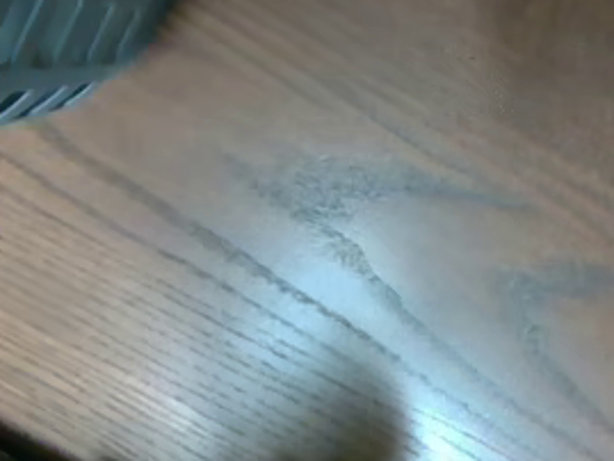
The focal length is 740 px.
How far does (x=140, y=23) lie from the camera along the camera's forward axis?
0.971ft

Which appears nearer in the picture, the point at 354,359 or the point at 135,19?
the point at 135,19

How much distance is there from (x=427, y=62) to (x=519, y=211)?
0.07 metres

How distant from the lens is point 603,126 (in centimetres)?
28.3

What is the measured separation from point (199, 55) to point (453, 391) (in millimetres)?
177

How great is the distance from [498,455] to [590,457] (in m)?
0.04

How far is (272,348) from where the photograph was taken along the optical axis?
1.078ft

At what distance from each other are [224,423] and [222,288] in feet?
0.21

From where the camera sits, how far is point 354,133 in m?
0.30

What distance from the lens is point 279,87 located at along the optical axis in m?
0.31

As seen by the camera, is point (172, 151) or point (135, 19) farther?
point (172, 151)

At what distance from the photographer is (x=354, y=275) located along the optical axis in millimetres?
315

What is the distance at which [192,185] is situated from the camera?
32.4cm

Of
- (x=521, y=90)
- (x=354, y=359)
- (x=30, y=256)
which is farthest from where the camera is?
(x=30, y=256)

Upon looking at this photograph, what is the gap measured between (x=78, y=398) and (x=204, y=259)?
3.68 inches

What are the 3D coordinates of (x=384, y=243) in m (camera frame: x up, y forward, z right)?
(-0.005, 0.310, 0.033)

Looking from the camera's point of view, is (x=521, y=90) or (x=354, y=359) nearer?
(x=521, y=90)

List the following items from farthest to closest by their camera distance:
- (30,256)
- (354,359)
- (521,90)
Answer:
(30,256), (354,359), (521,90)

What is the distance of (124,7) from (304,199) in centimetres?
10.2

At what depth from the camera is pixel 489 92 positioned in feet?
0.95

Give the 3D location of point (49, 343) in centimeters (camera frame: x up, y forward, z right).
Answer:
(-5.2, 35.2, -11.8)

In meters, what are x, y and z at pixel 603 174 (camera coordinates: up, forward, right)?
(0.022, 0.286, 0.118)

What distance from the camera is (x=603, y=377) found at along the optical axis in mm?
299
